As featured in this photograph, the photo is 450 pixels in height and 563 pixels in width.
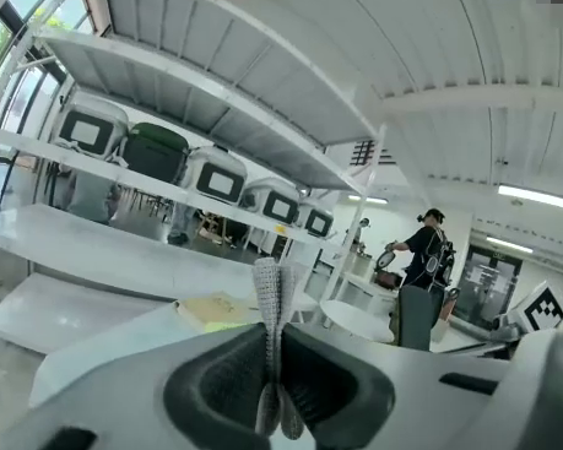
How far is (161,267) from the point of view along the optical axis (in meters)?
0.79

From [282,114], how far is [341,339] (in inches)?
64.15

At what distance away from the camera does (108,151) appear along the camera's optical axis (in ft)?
1.85

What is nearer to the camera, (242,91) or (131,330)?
(131,330)

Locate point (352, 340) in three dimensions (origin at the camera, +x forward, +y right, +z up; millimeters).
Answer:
(78, 35, -55)

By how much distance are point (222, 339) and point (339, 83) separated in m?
2.30

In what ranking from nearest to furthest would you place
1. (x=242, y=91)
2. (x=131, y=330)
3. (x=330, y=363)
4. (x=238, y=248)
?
(x=330, y=363), (x=131, y=330), (x=242, y=91), (x=238, y=248)

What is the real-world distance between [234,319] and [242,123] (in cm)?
88.9

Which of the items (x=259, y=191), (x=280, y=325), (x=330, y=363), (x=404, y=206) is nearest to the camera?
(x=330, y=363)

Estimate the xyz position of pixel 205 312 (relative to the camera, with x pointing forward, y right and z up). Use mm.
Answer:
(518, -237, -274)

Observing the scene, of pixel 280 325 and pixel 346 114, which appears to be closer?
pixel 280 325

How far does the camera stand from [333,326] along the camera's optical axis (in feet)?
3.59

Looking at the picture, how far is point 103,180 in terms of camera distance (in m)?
1.31

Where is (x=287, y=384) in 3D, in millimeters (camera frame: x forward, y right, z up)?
(86, 5, -92)

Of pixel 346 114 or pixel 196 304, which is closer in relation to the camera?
pixel 196 304

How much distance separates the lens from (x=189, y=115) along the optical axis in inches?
36.95

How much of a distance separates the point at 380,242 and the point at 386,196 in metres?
1.25

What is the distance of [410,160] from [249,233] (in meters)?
3.42

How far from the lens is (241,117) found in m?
0.80

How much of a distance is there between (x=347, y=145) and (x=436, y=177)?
2.73 metres

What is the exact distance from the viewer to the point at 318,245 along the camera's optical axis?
1072mm

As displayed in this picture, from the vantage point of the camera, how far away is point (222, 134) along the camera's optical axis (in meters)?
1.09

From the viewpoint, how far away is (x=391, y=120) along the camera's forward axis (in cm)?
222.5
